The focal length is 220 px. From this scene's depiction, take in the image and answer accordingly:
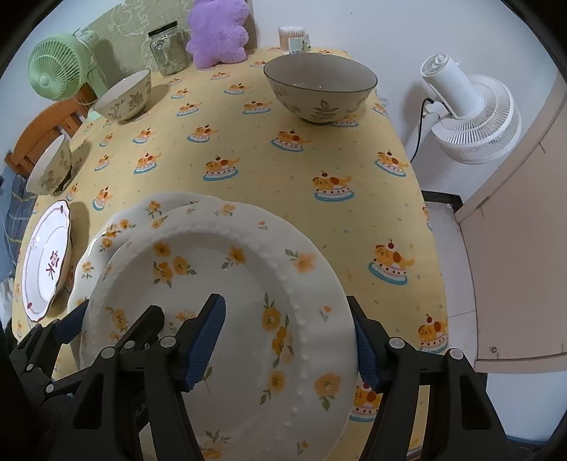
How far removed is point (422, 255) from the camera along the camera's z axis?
6.62 inches

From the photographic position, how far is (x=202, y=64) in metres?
0.331

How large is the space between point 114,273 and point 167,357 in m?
0.117

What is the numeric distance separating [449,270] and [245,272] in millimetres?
1134

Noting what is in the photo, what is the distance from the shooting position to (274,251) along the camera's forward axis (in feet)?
0.392

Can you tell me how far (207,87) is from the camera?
29.7 cm

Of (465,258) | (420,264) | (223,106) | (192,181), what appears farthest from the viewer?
(465,258)

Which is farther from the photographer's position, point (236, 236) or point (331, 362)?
point (236, 236)

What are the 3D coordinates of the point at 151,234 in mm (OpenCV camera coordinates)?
(-99, -6, 145)

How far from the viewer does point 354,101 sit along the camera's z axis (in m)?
0.174

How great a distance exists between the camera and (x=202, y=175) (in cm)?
21.3

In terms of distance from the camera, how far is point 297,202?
0.193 m

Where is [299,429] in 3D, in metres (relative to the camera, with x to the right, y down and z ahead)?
(0.008, 0.087, 0.074)

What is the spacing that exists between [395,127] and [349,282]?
0.690m

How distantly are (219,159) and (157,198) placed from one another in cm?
8.8

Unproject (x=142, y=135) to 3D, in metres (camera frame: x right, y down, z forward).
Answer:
(-0.218, -0.167, 0.259)

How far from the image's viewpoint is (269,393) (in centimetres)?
10.9

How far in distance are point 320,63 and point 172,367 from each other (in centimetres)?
32.7

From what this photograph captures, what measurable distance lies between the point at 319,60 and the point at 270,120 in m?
0.111

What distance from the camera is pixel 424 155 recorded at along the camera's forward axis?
71.2 centimetres

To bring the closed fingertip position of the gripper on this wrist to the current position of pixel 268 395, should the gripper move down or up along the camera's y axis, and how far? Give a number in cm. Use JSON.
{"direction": "down", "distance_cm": 5.5}

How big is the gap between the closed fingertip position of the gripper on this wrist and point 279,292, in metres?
0.019

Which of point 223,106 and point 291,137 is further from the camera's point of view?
point 223,106

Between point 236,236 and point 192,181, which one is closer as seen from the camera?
point 236,236

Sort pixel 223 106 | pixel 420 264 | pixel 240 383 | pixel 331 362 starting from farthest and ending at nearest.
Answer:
1. pixel 223 106
2. pixel 420 264
3. pixel 240 383
4. pixel 331 362

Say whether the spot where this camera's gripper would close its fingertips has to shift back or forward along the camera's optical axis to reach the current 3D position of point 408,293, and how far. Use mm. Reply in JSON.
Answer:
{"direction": "forward", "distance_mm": 28}

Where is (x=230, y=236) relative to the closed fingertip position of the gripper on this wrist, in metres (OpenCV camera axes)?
(-0.032, -0.041, 0.002)
